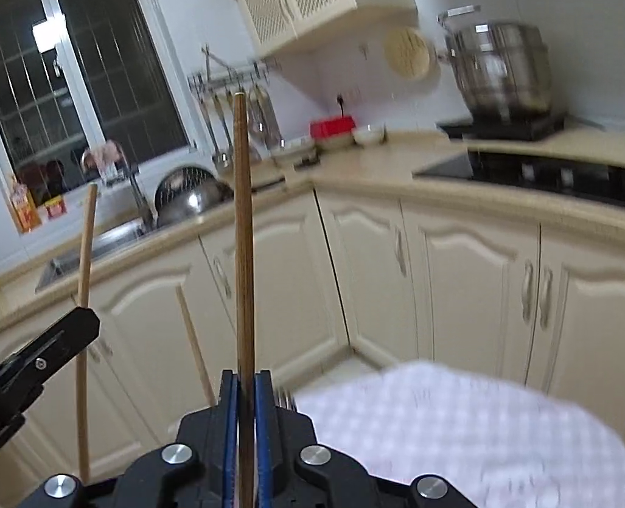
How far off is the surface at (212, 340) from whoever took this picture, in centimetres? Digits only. 120.4
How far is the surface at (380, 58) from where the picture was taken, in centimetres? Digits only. 147.6
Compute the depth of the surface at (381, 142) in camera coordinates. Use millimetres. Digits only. 1670
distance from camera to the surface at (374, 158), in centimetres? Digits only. 134.5
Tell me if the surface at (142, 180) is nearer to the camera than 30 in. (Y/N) N
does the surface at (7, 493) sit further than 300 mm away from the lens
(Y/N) Y
